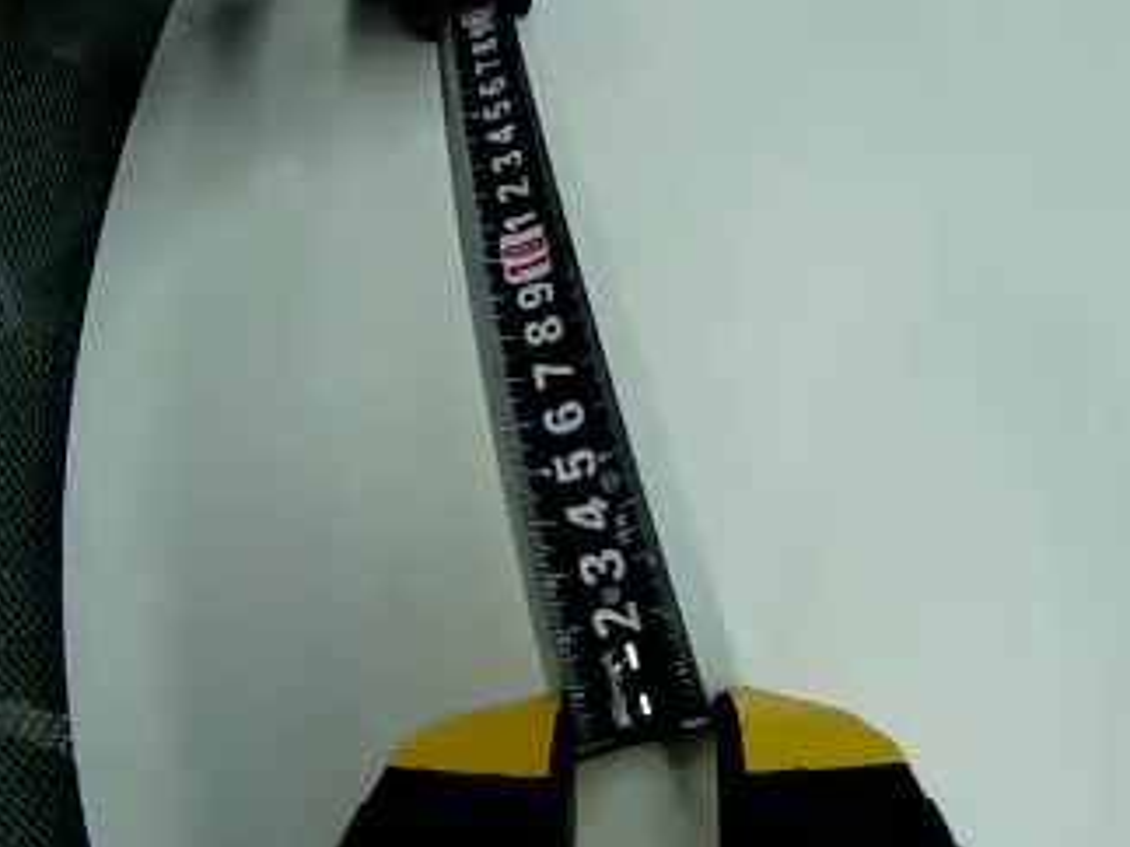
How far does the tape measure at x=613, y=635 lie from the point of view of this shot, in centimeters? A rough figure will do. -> 12 cm
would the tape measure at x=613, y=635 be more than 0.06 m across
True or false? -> False
